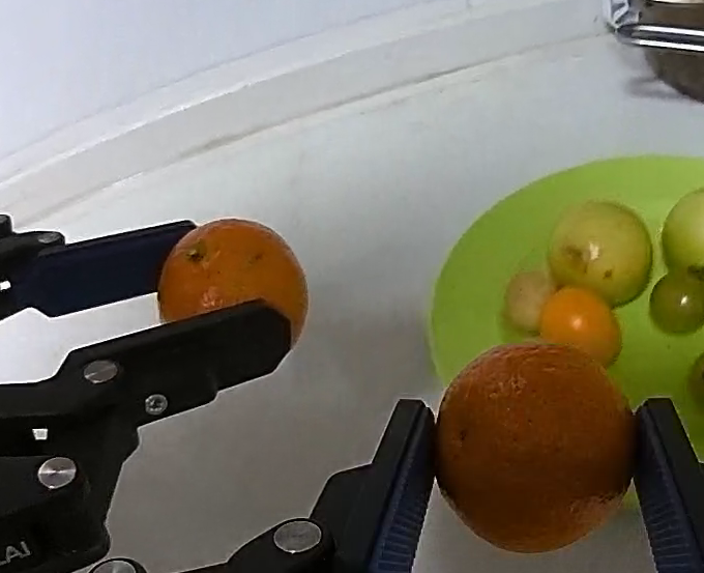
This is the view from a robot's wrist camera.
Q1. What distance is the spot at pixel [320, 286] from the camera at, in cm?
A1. The depth is 36.8cm.

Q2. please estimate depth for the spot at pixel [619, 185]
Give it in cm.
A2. The camera is 33.6cm from the spot at pixel [619, 185].

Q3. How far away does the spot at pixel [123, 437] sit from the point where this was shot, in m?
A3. Estimated at 0.115m.

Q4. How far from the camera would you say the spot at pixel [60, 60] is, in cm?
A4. 47.5cm from the camera.

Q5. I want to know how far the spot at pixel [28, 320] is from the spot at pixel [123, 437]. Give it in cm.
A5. Just about 37.3cm.

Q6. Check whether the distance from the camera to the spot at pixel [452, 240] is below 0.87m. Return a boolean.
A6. True

